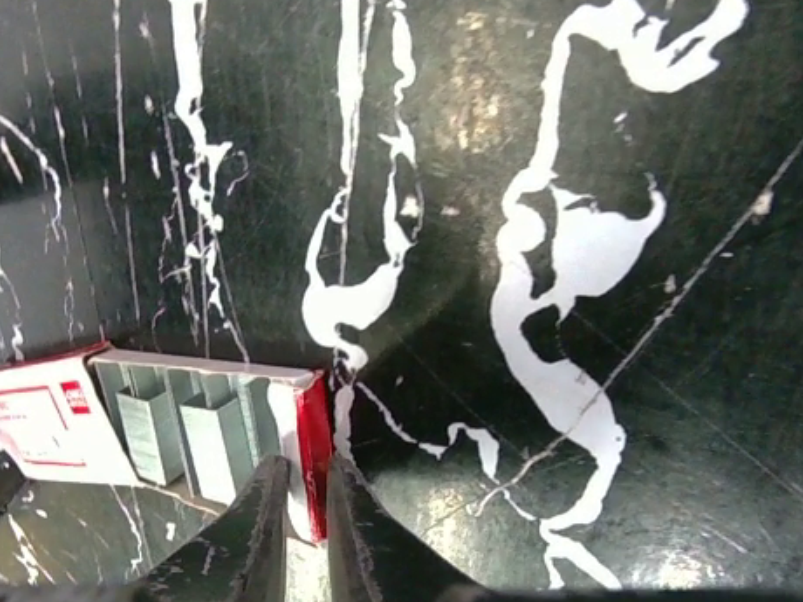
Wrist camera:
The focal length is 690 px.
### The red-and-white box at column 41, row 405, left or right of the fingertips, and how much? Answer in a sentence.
Centering the tool tip on the red-and-white box at column 41, row 405 calls for a sideways translation of 7.7 cm left.

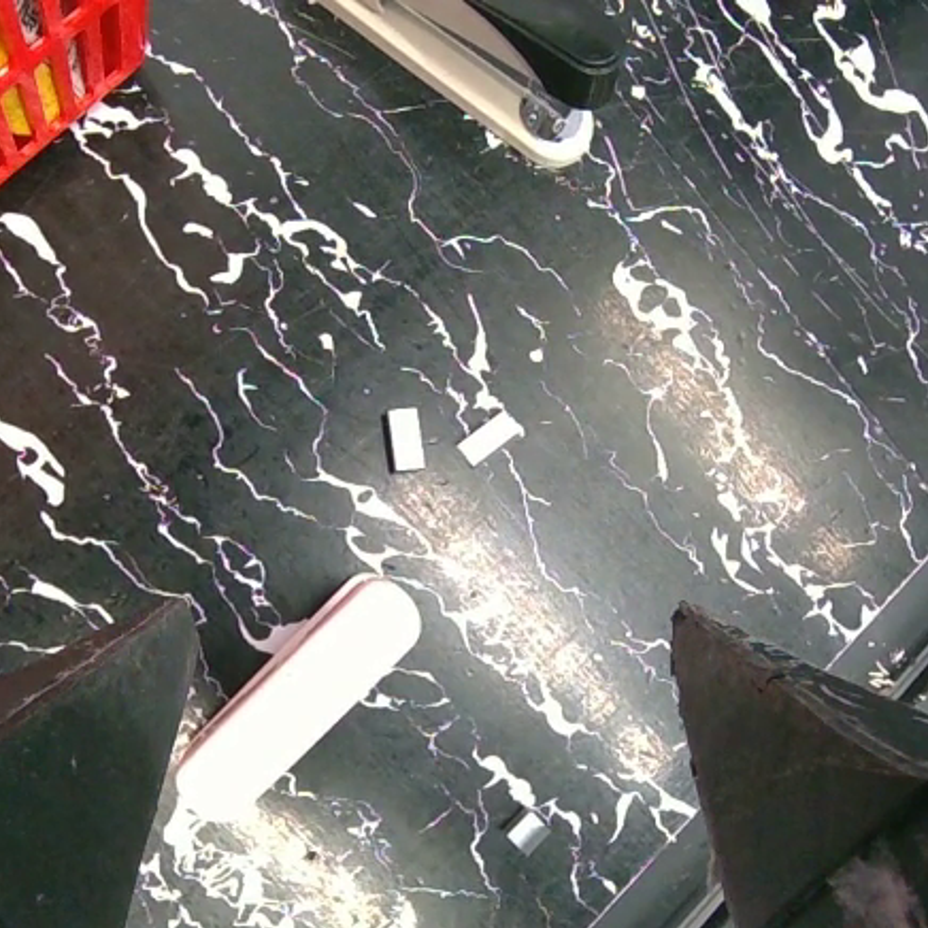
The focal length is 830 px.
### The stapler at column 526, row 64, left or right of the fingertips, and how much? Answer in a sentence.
Centering the tool tip on the stapler at column 526, row 64 calls for a sideways translation of 3.5 cm right.

